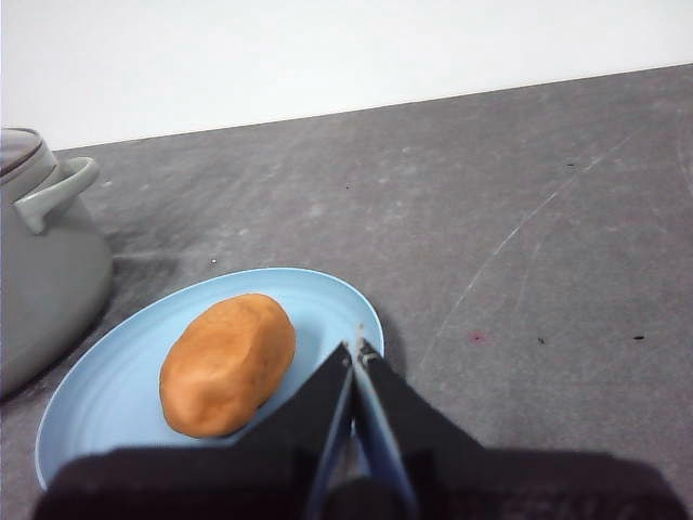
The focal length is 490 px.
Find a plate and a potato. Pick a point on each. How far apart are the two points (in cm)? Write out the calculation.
Plate: pixel (97, 391), depth ~ 30.9 cm
Potato: pixel (227, 364), depth ~ 24.5 cm
Difference across the image ~ 10.2 cm
Depth difference = 30.9 - 24.5 = 6.4 cm
Straight-line distance = sqrt(difference across the image**2 + depth difference**2) = sqrt(10.2**2 + 6.4**2) = 12.0 cm
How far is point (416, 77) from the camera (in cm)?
73.5
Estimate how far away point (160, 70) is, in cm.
80.4
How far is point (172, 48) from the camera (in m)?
0.778
